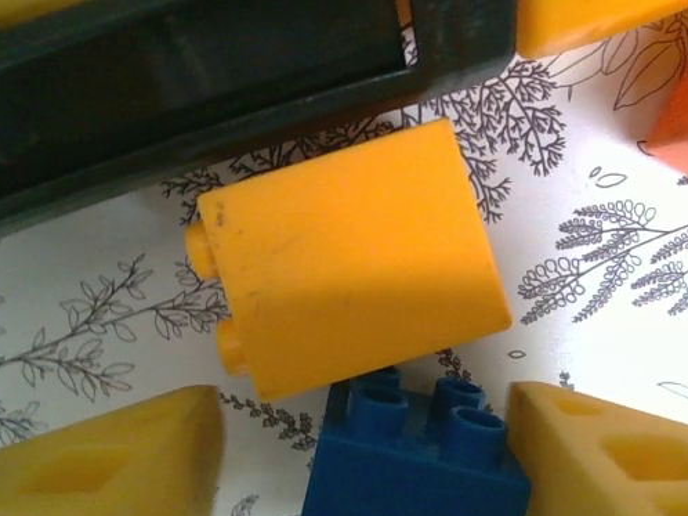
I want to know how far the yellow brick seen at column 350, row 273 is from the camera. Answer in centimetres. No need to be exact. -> 8 cm
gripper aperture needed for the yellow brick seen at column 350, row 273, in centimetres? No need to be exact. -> 4 cm
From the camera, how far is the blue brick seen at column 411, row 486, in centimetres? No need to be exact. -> 8 cm
